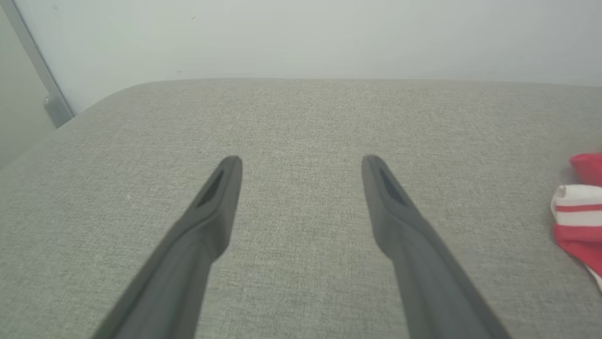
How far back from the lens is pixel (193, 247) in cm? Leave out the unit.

7.1

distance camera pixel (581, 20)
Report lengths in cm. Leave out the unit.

46.5

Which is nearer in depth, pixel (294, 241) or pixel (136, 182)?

pixel (294, 241)

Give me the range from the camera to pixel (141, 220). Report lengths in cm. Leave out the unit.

22.9

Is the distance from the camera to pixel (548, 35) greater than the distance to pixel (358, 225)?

yes

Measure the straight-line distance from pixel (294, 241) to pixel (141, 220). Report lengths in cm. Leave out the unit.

11.8

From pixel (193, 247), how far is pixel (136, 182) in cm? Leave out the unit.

22.4

